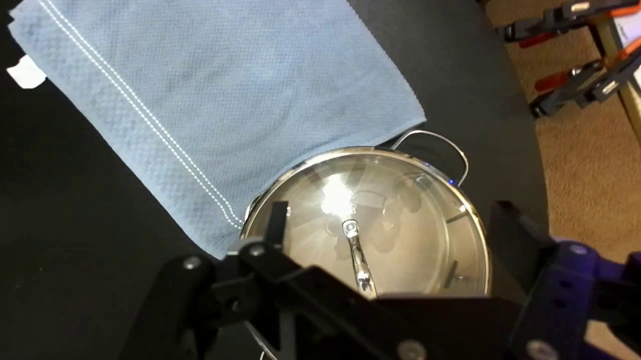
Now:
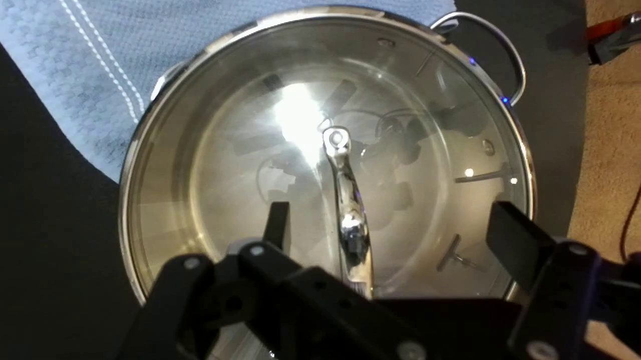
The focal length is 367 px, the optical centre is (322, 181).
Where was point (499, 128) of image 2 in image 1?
[455, 196]
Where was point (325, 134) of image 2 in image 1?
[344, 224]
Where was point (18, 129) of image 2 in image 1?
[159, 236]
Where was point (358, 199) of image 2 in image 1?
[365, 261]
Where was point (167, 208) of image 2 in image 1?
hidden
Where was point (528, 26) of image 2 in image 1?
[480, 106]
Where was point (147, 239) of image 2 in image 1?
hidden
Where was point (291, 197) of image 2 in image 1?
[335, 252]
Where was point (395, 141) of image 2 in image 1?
[401, 202]
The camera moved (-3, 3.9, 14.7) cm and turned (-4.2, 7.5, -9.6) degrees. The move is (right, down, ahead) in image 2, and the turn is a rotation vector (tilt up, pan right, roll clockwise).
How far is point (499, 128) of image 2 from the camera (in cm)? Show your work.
In image 1: (455, 196)
Lens distortion: small
Corrected for the turn = (455, 196) rotated by (4.2, -7.5, 9.6) degrees = (401, 186)
Disparity in x = 401 − 499 = -98 px
Pixels from centre = 401 − 322 = 79 px
Depth = (focal length × move right − pixels from centre × move ahead) ÷ disparity = (367 × (-3) − 79 × 14.7) ÷ (-98) = (-1101 − 1161.3) ÷ (-98) = -2262.3 ÷ (-98) = 23.1 cm
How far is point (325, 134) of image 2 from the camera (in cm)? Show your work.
In image 1: (344, 224)
Lens distortion: small
Corrected for the turn = (344, 224) rotated by (4.2, -7.5, 9.6) degrees = (291, 196)
Disparity in y = 196 − 134 = 62 px
Pixels from centre = 196 − 181 = 15 px
Depth = (focal length × move down − pixels from centre × move ahead) ÷ disparity = (367 × 3.9 − 15 × 14.7) ÷ 62 = (1431.3 − 220.5) ÷ 62 = 1210.8 ÷ 62 = 19.5 cm
